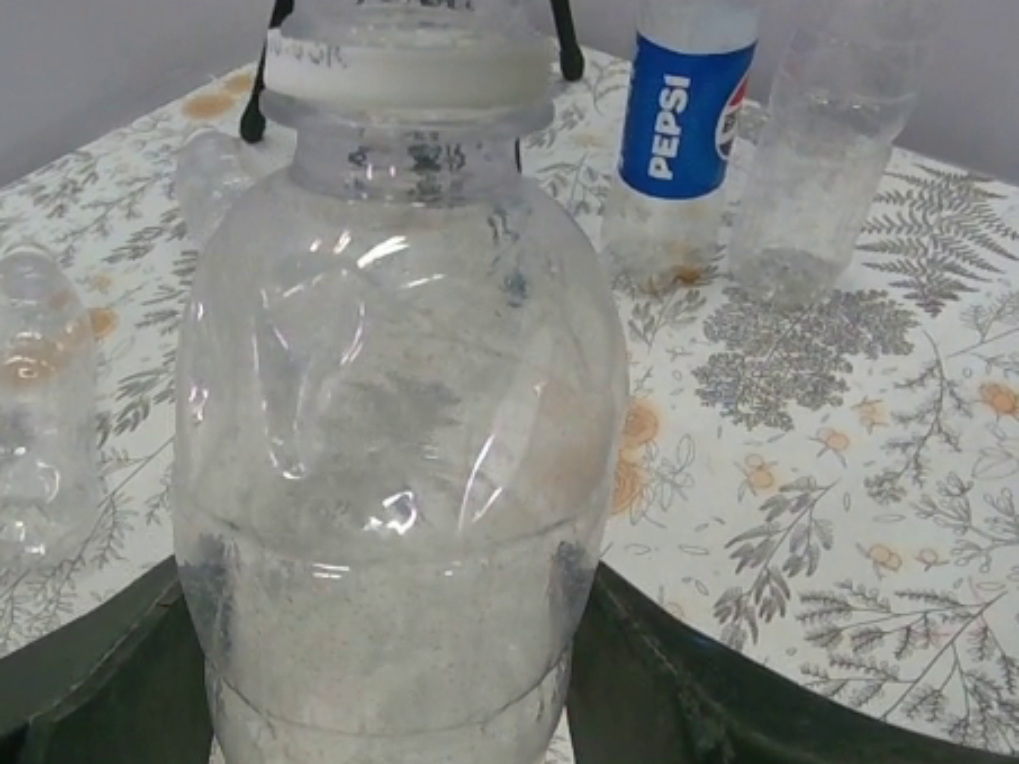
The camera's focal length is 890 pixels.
**Question:** Facing the lens head-on, would the bottle located at (849, 79) be off to your right or left?
**Answer:** Left

**Question:** Splitting the image down the middle, would the right piece hold less or more of the bottle located at (849, 79) than the left piece?
**Answer:** More

